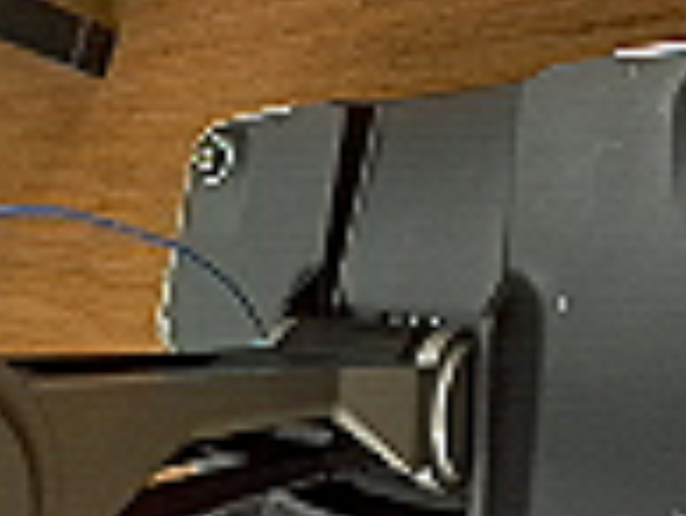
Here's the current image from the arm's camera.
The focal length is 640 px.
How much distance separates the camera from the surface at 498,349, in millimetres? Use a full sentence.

The distance between the lens and the surface at 498,349 is 489 mm.

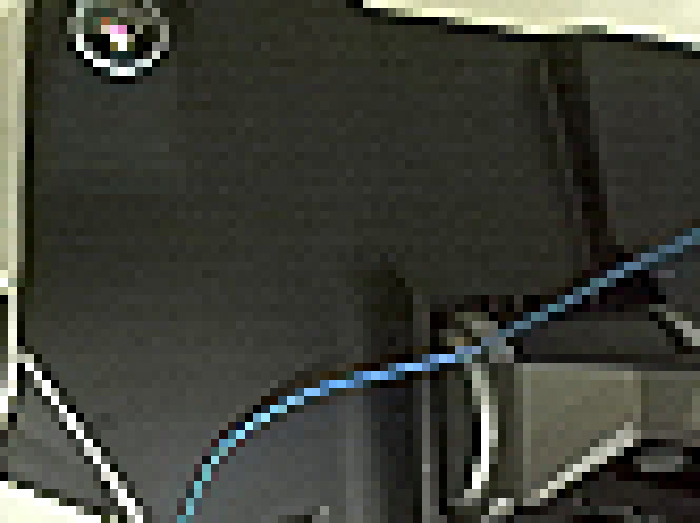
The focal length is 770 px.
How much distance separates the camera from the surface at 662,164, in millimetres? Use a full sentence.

The distance between the lens and the surface at 662,164 is 625 mm.

